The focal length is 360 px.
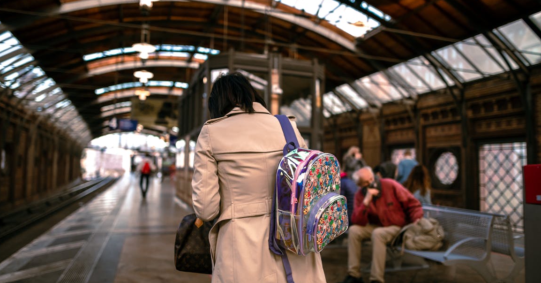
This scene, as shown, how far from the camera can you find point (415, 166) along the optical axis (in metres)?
5.78

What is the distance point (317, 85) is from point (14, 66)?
11.4m

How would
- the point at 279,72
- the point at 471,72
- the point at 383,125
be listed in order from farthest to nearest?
the point at 383,125
the point at 471,72
the point at 279,72

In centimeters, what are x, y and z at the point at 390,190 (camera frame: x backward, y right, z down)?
(-452, 149, 61)

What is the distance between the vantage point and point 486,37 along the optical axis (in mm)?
10659

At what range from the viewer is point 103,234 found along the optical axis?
720 cm

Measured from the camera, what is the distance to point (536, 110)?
10.3 meters

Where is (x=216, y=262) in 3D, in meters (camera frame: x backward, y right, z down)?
(-1.69, -0.25, 0.56)

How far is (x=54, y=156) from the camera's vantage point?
26.2m

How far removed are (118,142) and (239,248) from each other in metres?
60.7

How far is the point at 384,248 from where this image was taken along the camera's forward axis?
4.26 metres

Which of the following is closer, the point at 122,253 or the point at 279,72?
the point at 122,253

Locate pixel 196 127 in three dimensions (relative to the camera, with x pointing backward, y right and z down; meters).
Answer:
(-10.98, -2.25, -0.41)

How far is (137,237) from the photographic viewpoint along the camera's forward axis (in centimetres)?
688

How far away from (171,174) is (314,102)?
32295 mm

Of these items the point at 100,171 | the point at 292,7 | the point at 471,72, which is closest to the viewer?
the point at 471,72

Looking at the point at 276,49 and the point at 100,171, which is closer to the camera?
the point at 276,49

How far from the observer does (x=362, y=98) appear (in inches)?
676

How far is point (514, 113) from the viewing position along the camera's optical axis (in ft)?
36.2

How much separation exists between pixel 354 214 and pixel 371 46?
36.3 feet

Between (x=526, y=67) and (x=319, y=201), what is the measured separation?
11.8 m

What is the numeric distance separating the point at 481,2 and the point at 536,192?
29.4 feet

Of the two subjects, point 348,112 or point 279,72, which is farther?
point 348,112
